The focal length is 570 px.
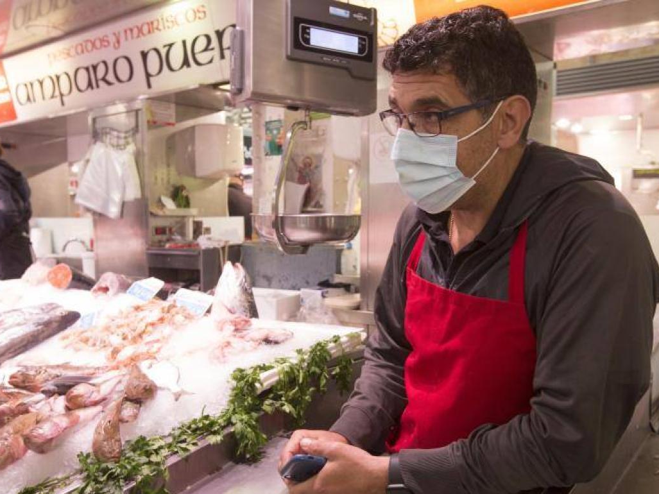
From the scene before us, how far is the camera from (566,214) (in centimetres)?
116

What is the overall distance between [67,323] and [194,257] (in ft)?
7.39

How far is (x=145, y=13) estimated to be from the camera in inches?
187

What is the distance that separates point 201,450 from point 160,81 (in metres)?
3.92

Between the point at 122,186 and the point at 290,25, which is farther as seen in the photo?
the point at 122,186

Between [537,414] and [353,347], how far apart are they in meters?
1.09

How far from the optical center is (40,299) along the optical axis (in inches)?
105

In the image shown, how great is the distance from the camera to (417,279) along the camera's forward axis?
147cm

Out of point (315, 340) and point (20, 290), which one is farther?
point (20, 290)

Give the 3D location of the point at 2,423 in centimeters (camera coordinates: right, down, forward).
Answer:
(-80, 43, 142)

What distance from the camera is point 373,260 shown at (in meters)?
3.15

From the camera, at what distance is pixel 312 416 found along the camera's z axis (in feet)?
6.50

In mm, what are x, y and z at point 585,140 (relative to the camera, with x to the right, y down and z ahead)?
(4700, -1949, 10492)

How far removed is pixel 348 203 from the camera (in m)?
3.13

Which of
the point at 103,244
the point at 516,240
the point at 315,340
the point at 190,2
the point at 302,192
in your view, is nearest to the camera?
the point at 516,240

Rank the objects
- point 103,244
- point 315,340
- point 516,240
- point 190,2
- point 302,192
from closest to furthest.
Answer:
point 516,240 → point 315,340 → point 302,192 → point 190,2 → point 103,244

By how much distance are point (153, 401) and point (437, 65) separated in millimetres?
1114

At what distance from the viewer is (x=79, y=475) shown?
4.20 ft

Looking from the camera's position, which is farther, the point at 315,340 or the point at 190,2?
the point at 190,2

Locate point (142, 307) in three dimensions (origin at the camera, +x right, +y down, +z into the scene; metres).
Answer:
(-0.76, 0.25, 2.36)

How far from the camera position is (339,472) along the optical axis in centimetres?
124

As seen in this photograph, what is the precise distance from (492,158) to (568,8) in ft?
5.47

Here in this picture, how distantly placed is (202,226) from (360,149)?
2460mm
